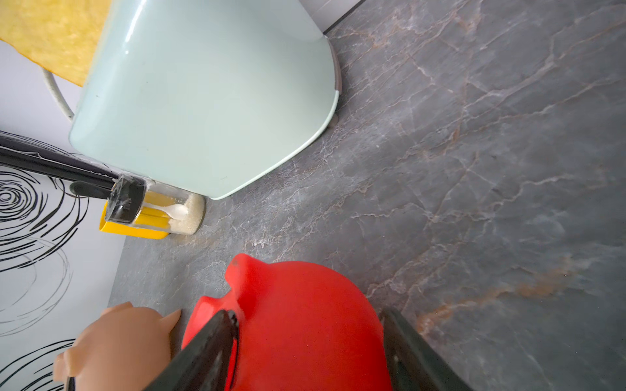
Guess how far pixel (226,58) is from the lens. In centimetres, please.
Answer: approx. 13.4 centimetres
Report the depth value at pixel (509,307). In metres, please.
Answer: approx. 0.108 metres
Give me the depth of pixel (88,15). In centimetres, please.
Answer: approx. 13.6 centimetres
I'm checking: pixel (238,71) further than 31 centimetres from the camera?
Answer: nope
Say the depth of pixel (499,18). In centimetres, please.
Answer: approx. 14.6 centimetres
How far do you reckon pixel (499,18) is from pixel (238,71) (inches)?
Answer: approx. 6.9 inches
